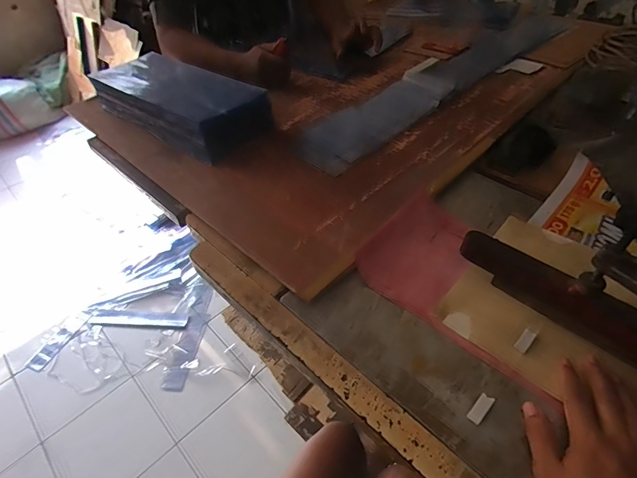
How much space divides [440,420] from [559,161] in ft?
1.600

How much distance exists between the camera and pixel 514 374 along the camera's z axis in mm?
389

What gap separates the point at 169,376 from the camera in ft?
4.430

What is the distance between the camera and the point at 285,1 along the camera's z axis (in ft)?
4.072

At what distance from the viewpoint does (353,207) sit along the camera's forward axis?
0.558 m

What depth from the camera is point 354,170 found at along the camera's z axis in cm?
62.9

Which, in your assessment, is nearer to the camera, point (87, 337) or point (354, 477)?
point (354, 477)

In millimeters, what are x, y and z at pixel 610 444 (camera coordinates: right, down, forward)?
(243, 171, 314)

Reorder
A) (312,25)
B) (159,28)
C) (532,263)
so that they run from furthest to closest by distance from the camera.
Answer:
1. (312,25)
2. (159,28)
3. (532,263)

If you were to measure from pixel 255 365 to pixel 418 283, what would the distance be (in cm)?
102.9

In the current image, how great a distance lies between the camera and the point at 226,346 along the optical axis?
4.660ft

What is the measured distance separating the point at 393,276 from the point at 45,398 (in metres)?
1.426

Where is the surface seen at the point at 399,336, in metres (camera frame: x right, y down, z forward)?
(0.091, 0.110, 0.423)

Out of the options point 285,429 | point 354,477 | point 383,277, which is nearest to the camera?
point 383,277

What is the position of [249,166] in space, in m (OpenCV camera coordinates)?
(-0.116, -0.123, 0.639)

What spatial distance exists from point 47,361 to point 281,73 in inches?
53.04

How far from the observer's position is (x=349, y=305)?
448 mm

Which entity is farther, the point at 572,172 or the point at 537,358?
the point at 572,172

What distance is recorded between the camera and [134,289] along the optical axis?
162.9cm

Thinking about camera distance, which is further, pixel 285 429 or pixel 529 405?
pixel 285 429

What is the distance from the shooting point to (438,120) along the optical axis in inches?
28.42

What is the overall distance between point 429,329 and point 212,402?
107.0 cm

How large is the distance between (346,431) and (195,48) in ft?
3.610
